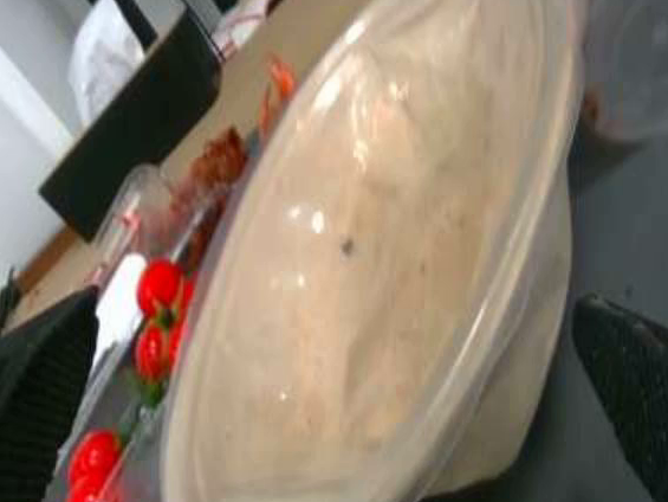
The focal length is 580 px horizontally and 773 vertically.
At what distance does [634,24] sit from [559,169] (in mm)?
90

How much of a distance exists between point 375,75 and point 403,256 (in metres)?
0.07

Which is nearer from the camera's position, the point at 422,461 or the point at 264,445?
the point at 422,461

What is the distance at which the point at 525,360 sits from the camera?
0.15 m

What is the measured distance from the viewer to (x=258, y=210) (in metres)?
0.24

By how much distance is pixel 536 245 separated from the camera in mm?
122

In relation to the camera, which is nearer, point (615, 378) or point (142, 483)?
point (615, 378)

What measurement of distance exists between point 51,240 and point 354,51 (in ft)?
2.13

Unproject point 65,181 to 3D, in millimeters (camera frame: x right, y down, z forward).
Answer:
(-324, -62, 659)

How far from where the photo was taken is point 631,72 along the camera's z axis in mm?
201

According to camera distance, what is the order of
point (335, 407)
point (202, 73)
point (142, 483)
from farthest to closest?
point (202, 73)
point (142, 483)
point (335, 407)

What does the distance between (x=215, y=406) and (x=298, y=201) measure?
8.3 cm

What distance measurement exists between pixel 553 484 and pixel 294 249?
0.12 meters

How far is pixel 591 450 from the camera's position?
0.17m

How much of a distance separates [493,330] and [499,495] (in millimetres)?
80

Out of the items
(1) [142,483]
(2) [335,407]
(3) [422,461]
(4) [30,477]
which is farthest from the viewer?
(1) [142,483]

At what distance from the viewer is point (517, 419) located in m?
0.16

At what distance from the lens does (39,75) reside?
2.419 ft

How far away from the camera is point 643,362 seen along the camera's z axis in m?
0.10

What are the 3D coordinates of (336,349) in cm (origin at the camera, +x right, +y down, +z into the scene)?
(0.0, 2.9, 21.8)

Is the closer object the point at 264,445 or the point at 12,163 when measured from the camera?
the point at 264,445

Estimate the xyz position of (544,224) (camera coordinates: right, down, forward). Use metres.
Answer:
(0.044, -0.004, 0.126)

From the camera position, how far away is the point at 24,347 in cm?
8.8
